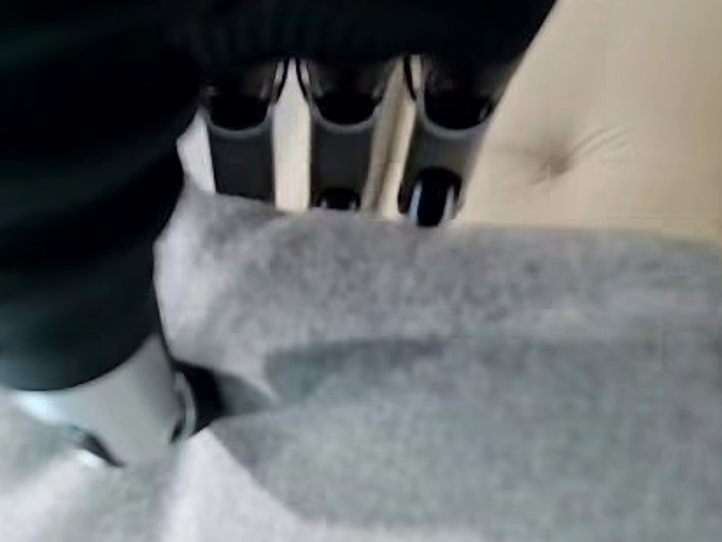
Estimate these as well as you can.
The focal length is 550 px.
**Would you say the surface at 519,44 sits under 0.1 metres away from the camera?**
yes

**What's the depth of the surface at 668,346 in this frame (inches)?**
3.8 inches

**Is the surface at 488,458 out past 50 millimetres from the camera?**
yes

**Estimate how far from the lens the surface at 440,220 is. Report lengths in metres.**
0.119 metres

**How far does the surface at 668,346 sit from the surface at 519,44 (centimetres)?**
5.4 centimetres

